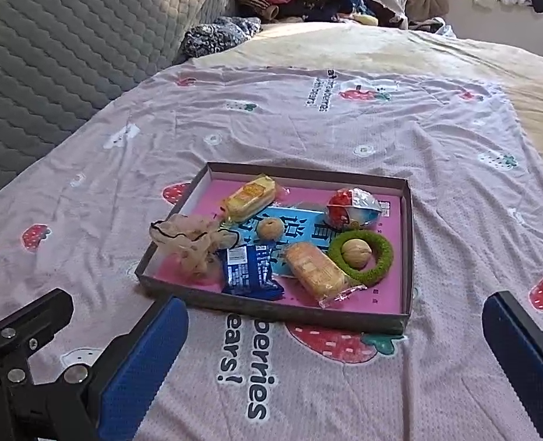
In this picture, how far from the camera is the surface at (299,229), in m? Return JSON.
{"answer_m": 0.463}
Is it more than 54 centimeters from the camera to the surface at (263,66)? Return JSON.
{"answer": true}
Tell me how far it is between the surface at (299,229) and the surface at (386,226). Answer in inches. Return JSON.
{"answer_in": 4.5}
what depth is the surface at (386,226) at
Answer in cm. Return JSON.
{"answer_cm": 44.7}
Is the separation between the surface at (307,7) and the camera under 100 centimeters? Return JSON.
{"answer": false}
